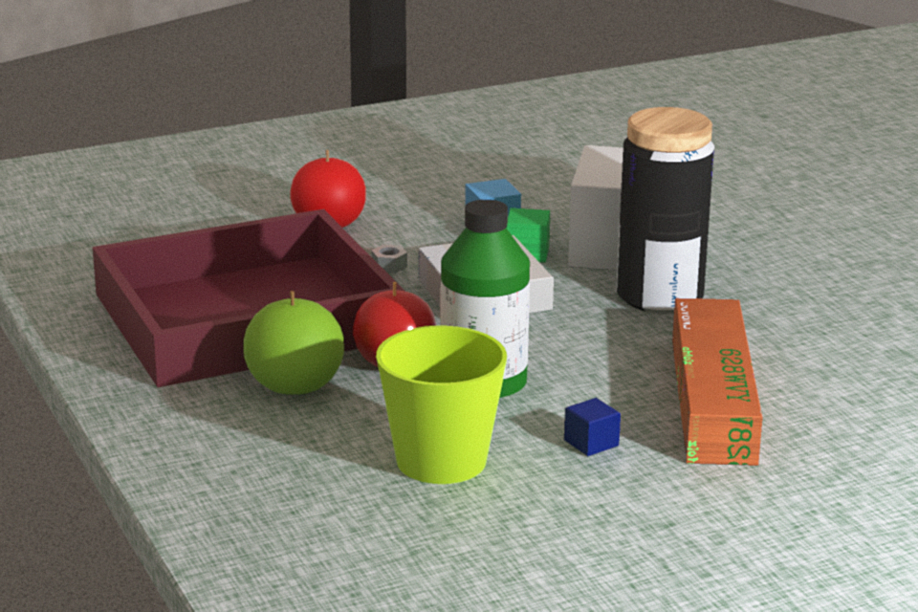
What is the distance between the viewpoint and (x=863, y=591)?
1.16 m

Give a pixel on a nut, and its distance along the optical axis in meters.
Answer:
(390, 257), 1.565 meters

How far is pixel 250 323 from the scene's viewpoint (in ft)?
4.50

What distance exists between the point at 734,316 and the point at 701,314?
0.02 metres

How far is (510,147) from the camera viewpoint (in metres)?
1.83

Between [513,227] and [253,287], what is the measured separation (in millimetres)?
218

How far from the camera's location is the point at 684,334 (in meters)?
1.39

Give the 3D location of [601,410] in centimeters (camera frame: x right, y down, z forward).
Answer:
(9.6, 7.1, 130.8)

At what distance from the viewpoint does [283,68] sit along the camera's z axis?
4666mm

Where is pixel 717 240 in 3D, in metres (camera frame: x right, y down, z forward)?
(0.218, -0.055, 1.636)

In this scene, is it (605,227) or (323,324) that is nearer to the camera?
(323,324)

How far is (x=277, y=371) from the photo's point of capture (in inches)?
53.07

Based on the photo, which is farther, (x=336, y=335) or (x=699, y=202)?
(x=699, y=202)

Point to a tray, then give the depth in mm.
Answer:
(228, 288), 1535 mm

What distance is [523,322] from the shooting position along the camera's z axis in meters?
1.37

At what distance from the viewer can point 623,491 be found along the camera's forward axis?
4.153ft

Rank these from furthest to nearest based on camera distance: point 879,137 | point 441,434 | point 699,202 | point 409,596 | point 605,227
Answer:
point 879,137 → point 605,227 → point 699,202 → point 441,434 → point 409,596

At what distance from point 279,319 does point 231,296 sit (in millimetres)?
179

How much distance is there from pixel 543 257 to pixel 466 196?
10.4 cm
